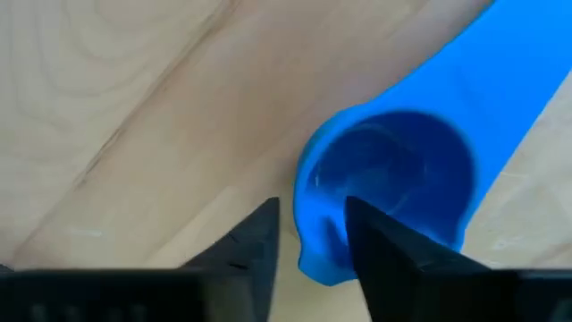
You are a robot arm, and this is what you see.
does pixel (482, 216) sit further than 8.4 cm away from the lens yes
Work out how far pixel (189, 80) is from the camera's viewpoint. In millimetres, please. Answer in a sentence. The distance between the lens and pixel (189, 80) is 105 mm.
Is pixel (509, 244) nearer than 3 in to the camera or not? no
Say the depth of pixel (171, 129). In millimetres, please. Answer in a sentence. The z-distance from the camera to pixel (171, 129) is 113 mm.
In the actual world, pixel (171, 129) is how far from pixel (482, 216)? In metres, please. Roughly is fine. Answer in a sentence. Going straight from pixel (171, 129) to pixel (482, 216) covers 0.14 m.
